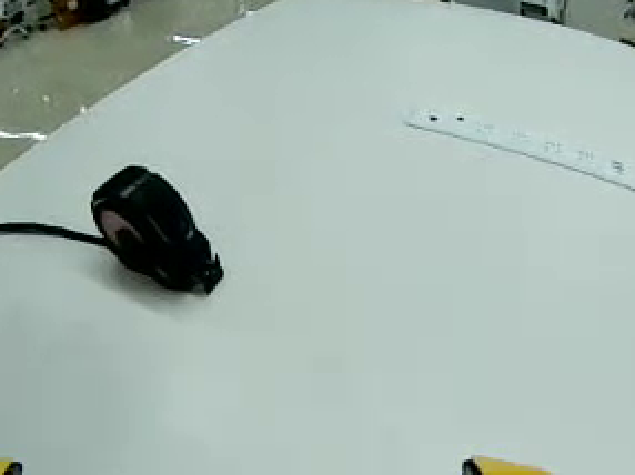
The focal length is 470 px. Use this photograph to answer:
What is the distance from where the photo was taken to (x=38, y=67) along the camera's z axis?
3056 mm

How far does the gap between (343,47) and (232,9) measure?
3.316 meters

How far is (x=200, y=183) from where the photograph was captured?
0.454 m

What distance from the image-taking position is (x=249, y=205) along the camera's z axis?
1.385 feet

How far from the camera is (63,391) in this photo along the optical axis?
11.01 inches

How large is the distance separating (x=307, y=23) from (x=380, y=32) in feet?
0.477

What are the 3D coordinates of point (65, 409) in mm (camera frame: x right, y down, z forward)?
(-167, 118, 269)

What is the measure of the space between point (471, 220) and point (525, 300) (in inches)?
3.69

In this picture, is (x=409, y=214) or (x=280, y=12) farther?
(x=280, y=12)

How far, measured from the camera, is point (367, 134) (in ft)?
1.665

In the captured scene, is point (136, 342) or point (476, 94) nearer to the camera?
point (136, 342)

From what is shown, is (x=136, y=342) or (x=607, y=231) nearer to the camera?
(x=136, y=342)

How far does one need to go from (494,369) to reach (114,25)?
4323mm

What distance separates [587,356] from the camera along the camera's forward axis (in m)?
0.290

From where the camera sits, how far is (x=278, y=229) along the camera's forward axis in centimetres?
39.7

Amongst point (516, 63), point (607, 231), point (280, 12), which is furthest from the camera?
point (280, 12)

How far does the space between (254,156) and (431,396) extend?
30.8cm

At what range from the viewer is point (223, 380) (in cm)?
29.1

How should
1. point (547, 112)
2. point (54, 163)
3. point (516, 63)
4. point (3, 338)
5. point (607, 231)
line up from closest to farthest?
point (3, 338) < point (607, 231) < point (54, 163) < point (547, 112) < point (516, 63)

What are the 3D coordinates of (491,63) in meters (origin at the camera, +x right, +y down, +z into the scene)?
(0.279, -0.268, 0.665)

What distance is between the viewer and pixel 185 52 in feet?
2.486

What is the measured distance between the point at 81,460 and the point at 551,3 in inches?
124.92

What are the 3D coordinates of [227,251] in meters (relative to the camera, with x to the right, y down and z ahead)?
(-0.073, 0.012, 0.379)
